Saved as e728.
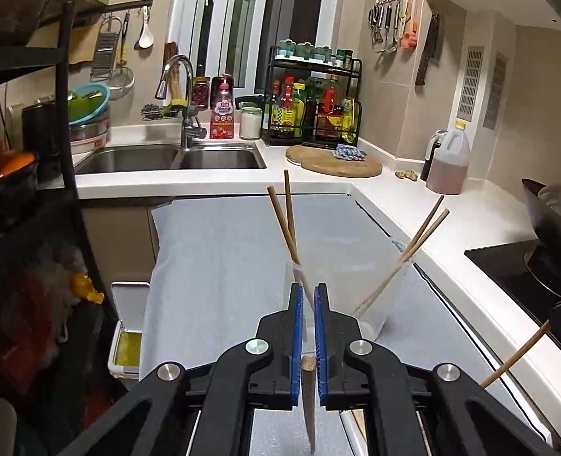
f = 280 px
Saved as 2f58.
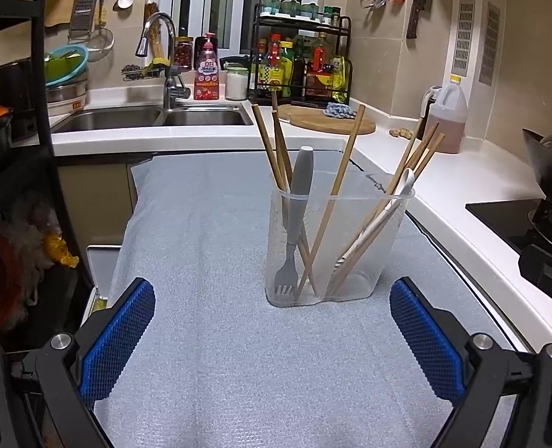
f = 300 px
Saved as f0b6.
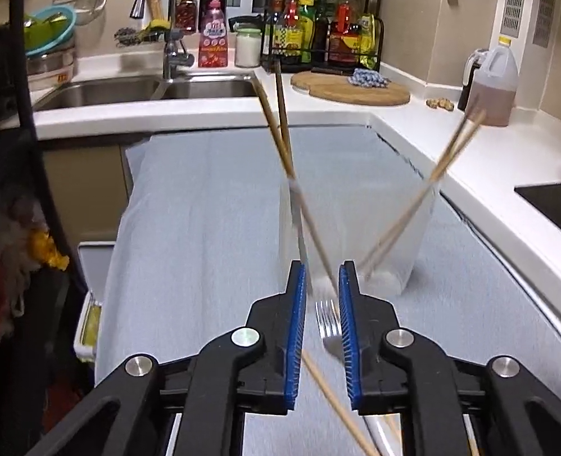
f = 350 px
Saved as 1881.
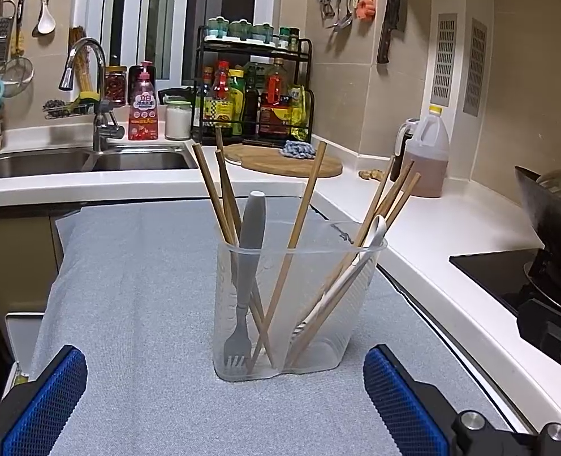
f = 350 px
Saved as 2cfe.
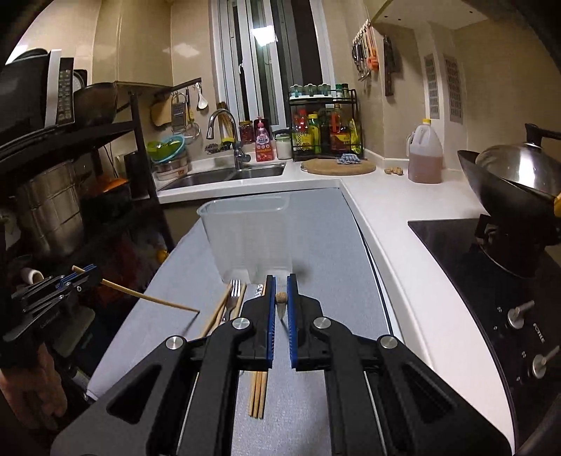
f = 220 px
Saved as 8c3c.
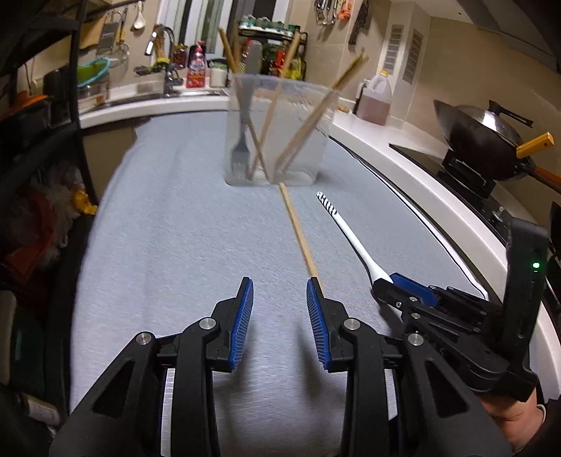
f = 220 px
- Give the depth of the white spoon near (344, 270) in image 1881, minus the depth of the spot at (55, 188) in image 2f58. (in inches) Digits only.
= -13.4
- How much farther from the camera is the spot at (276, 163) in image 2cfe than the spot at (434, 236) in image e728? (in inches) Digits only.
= 26.0
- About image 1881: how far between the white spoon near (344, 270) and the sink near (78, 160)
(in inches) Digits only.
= 37.7
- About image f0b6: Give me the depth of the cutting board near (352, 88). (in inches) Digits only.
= 34.0
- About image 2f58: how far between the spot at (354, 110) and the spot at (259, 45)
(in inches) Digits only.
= 18.3
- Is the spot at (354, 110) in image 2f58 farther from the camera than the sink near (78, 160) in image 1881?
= Yes.
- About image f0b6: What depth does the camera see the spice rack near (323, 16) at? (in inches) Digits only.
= 40.8
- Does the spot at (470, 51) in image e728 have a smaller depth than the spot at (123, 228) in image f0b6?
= No.
